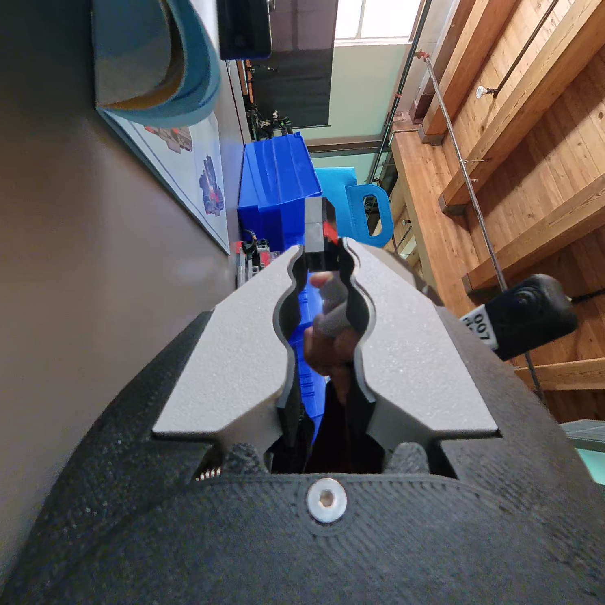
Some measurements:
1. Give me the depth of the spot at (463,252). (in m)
4.213 m.
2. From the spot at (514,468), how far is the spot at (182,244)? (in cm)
15.3 cm.
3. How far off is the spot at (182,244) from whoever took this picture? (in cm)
16.2 cm.
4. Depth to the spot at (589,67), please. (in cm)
228.2 cm.
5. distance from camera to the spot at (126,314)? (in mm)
101 mm.
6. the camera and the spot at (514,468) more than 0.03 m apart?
Yes.
